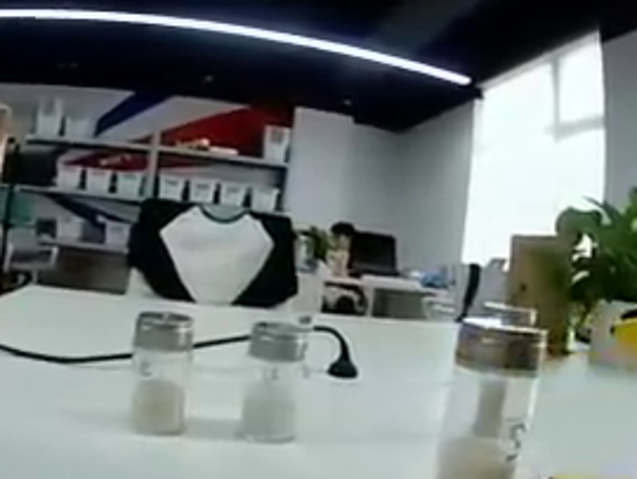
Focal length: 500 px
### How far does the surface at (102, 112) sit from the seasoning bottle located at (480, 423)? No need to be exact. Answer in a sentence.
A straight line from the seasoning bottle located at (480, 423) to the surface at (102, 112) would be 209 inches long.

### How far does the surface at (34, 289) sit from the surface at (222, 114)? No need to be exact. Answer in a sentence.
A straight line from the surface at (222, 114) to the surface at (34, 289) would be 173 inches long.

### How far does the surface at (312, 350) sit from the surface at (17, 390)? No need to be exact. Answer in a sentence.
A straight line from the surface at (17, 390) to the surface at (312, 350) would be 19 inches long.

